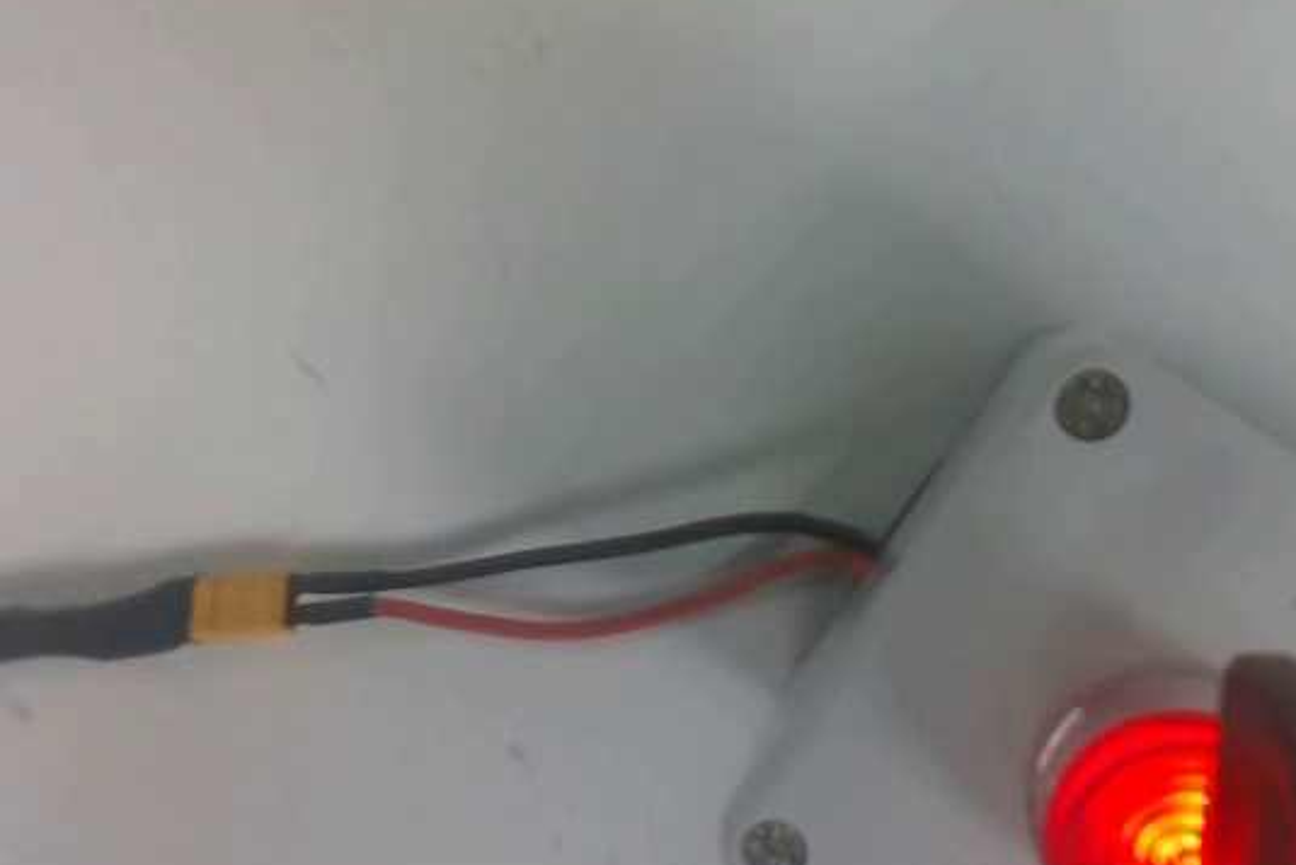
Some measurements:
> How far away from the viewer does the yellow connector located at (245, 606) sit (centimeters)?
Roughly 23.3 cm.
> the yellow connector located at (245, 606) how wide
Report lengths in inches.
I'd put it at 0.4 in.
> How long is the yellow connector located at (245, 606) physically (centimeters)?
around 1.5 cm
